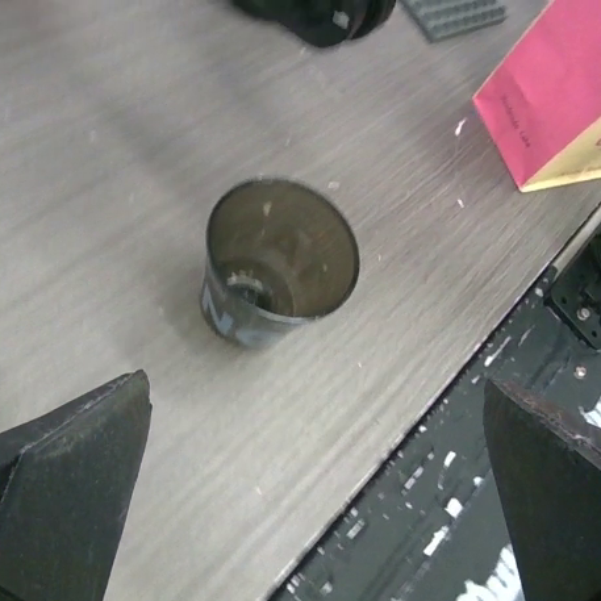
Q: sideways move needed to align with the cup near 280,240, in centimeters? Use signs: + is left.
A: +2.5
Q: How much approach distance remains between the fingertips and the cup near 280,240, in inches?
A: 7.3
